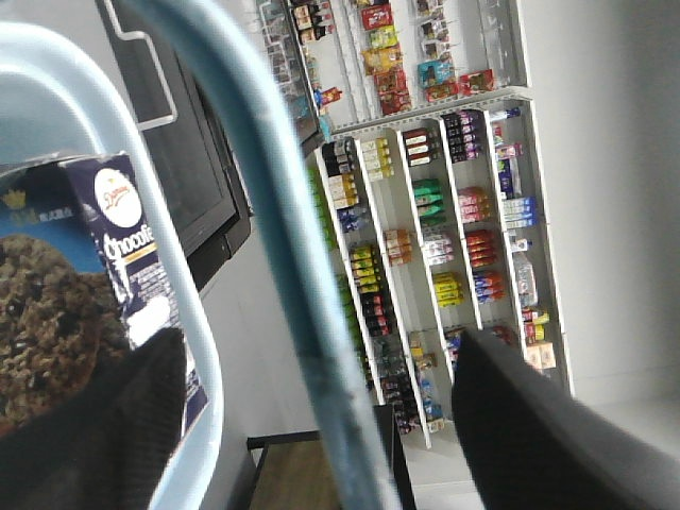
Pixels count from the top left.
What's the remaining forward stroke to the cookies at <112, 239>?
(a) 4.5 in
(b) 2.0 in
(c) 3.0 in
c

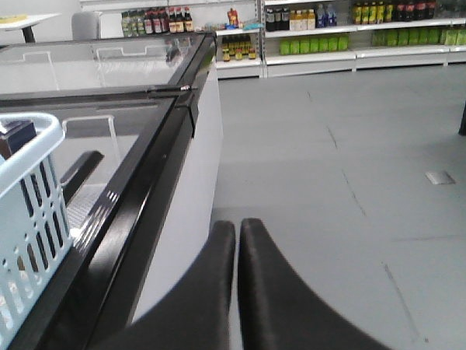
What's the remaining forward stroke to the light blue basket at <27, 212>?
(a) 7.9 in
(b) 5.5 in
a

